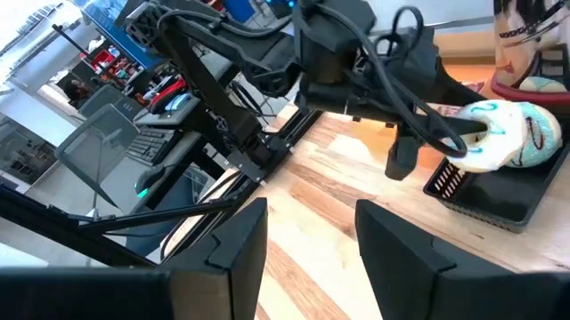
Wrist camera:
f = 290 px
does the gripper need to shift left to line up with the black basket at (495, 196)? no
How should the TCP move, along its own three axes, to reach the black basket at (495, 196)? 26.1 centimeters right; 11.7 centimeters down; 23.8 centimeters forward
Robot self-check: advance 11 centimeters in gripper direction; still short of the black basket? yes
